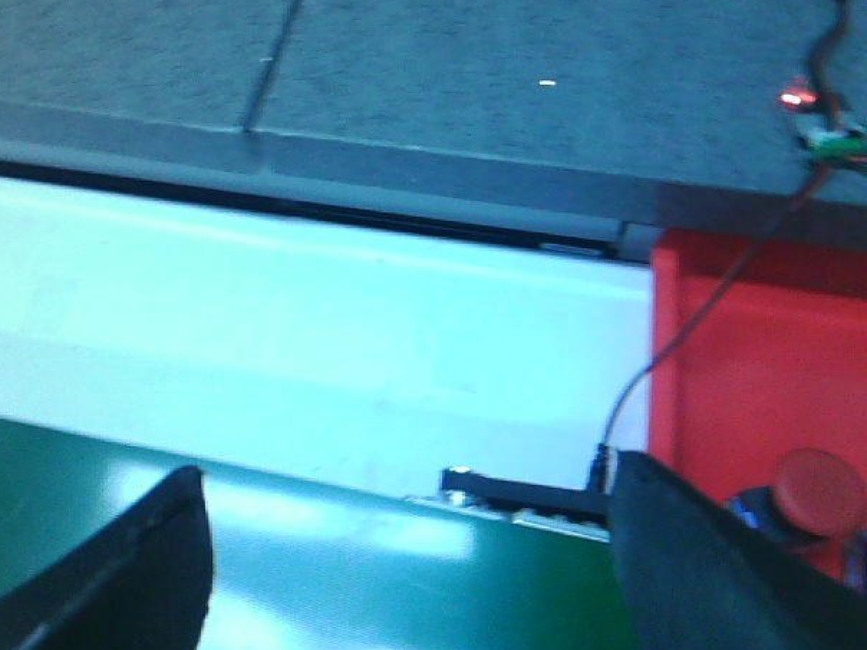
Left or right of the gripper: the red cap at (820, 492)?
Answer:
right
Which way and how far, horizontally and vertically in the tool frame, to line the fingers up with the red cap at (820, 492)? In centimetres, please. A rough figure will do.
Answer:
18 centimetres to the right and 11 centimetres down
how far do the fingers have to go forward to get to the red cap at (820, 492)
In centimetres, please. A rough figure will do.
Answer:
about 17 centimetres
